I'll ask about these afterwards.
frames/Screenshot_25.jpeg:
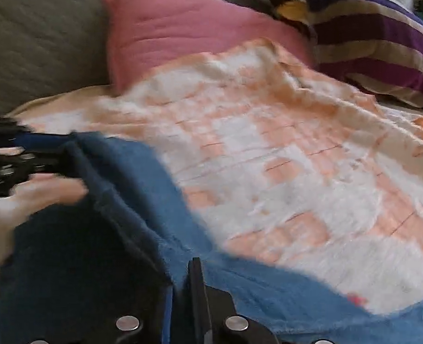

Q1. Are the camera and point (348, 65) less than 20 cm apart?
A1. no

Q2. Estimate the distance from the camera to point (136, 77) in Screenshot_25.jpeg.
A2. 50.0 cm

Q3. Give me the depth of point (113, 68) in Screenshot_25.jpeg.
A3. 55.0 cm

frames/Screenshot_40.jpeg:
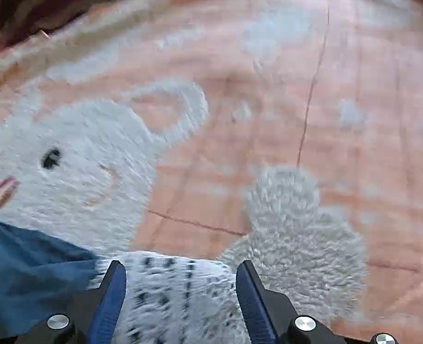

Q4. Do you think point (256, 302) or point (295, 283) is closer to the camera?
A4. point (256, 302)

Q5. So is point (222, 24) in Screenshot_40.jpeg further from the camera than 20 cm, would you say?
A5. yes

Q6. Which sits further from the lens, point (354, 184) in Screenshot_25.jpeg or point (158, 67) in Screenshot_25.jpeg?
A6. point (158, 67) in Screenshot_25.jpeg

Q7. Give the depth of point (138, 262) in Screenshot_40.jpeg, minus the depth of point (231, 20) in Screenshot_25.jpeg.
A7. -45.2 cm

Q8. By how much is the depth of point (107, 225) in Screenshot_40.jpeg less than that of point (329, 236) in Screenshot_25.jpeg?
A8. 8.4 cm

